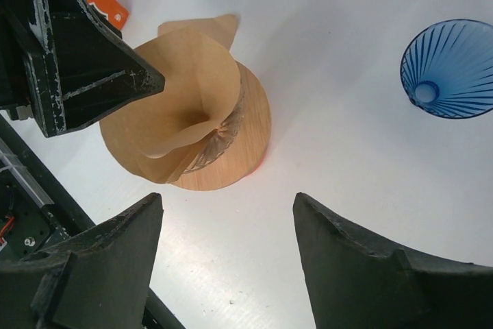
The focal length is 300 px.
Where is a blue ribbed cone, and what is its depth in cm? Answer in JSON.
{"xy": [459, 65], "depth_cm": 29.1}
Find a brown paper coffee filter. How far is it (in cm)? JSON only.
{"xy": [174, 103], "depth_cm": 23.2}
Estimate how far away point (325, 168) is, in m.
0.36
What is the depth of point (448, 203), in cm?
33.1
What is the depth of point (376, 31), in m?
0.36
